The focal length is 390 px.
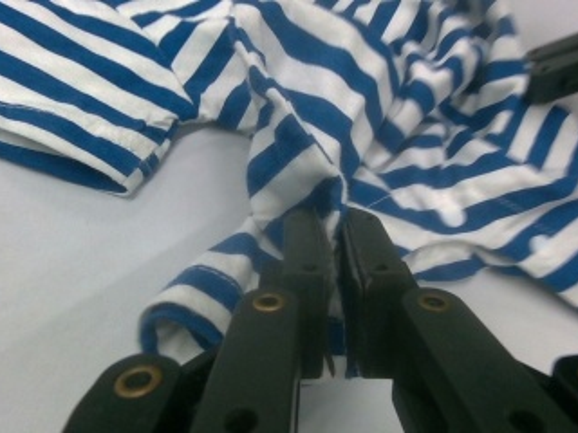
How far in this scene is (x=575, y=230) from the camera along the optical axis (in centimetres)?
16.6

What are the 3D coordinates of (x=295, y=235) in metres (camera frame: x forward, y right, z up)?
(0.093, 0.002, -0.004)

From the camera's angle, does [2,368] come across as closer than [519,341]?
Yes

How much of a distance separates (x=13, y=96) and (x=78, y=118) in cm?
2.5

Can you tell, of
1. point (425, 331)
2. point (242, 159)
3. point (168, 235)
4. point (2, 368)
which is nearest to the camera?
point (425, 331)

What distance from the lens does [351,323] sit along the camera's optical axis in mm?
85

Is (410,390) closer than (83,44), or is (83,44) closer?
(410,390)

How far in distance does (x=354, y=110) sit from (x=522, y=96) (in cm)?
10.5

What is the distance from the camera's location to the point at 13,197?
0.403 feet

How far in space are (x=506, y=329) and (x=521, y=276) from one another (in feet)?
0.097

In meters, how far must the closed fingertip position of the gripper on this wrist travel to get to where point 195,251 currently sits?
0.043

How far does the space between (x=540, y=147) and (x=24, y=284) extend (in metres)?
0.223

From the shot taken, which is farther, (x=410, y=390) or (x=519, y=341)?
(x=519, y=341)

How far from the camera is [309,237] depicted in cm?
9.2

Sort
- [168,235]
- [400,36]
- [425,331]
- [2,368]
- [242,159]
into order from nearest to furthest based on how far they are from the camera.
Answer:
[425,331], [2,368], [168,235], [242,159], [400,36]

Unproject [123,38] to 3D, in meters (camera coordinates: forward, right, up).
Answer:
(0.169, -0.071, 0.077)

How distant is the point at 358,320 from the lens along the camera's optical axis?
0.080 metres

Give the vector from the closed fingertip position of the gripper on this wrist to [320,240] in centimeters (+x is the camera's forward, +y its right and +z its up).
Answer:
(-2.2, -0.3, 0.2)

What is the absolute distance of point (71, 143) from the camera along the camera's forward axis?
133 millimetres

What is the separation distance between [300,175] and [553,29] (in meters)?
0.281

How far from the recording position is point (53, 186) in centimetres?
12.8

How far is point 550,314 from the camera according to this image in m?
0.154

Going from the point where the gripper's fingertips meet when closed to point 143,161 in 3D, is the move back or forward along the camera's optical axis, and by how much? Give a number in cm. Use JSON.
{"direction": "forward", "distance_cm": 2.6}

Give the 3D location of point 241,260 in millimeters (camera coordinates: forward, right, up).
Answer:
(100, -12, -11)

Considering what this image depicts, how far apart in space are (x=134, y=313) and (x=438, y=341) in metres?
0.082

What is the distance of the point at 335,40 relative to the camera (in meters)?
0.158

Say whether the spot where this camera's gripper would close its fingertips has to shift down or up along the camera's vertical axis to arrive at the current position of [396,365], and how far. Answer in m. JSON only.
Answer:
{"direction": "down", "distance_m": 0.022}
